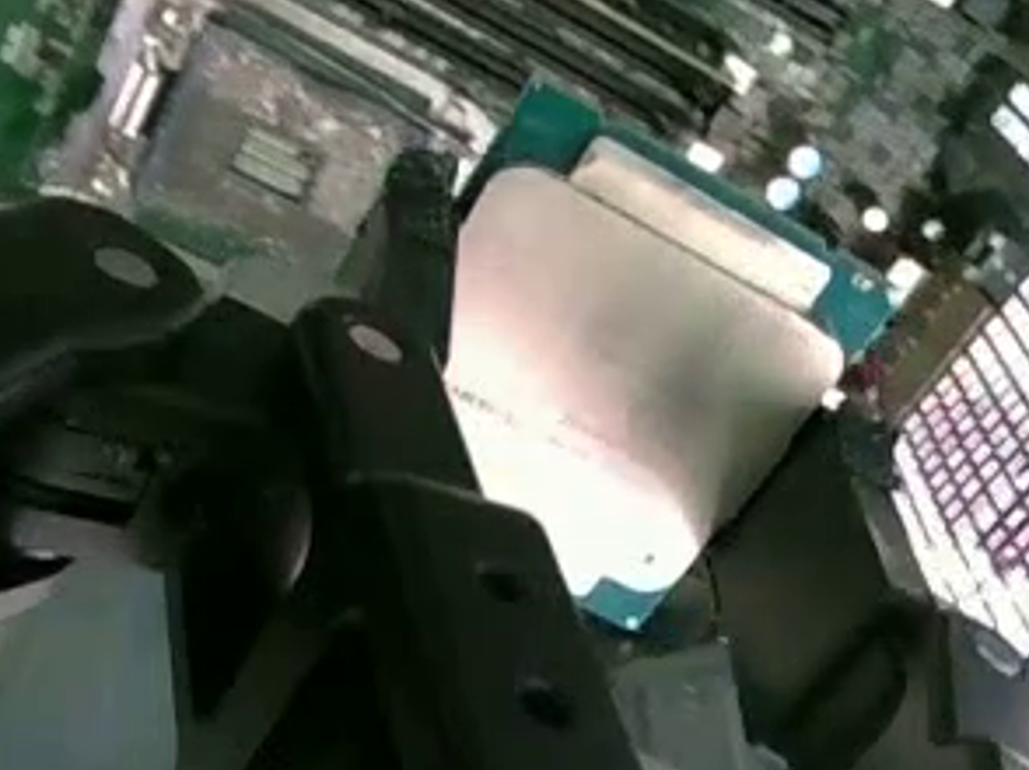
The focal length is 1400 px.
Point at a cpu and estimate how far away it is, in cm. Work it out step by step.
Pixel: (631, 365)
Edges: (456, 264), (769, 469)
Size in pixels = √((769 - 456)² + (469 - 264)²) = 374 px
Physical size ≈ 4.0 cm
Distance = focal length · physical size / size in pixels = 1400 · 4.0 / 374 = 15.0 cm
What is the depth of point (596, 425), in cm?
14.9
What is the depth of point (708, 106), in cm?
32.6
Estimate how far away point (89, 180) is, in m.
0.338
